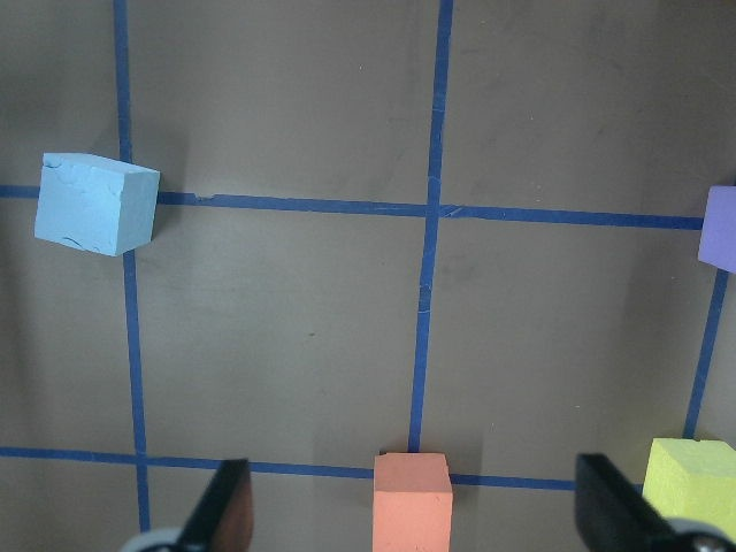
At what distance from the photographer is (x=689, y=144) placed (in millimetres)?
407

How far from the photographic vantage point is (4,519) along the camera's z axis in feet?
1.647

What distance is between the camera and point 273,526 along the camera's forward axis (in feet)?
1.627

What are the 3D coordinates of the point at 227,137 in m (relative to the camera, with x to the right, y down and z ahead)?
(-0.111, -0.110, 0.418)

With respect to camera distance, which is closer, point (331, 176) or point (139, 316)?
point (331, 176)

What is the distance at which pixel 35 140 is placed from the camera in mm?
425

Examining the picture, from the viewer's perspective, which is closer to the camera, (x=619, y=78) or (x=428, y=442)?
(x=619, y=78)

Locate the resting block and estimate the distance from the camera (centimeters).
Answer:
(96, 204), 37.3 centimeters

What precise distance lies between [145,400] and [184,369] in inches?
1.87

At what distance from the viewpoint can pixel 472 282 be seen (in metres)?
0.438

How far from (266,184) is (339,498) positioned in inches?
11.33

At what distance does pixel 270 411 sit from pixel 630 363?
31.1 centimetres

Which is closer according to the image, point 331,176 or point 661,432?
point 331,176

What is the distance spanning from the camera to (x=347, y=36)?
399mm

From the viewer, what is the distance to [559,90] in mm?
402

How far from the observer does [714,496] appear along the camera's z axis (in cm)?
40.8

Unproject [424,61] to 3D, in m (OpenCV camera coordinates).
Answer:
(0.042, -0.162, 0.401)

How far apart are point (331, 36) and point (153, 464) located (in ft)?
1.303
